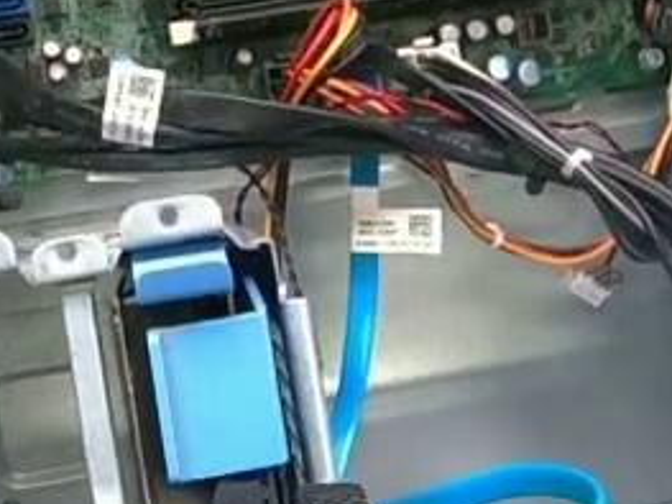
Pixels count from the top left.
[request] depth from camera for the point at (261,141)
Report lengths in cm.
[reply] 24.6 cm
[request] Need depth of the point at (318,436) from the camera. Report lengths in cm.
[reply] 18.9 cm
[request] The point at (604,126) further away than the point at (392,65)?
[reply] yep
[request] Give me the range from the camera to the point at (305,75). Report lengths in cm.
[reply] 25.2 cm
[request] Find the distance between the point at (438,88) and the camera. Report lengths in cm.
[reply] 26.9 cm
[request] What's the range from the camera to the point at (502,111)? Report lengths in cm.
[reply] 26.7 cm
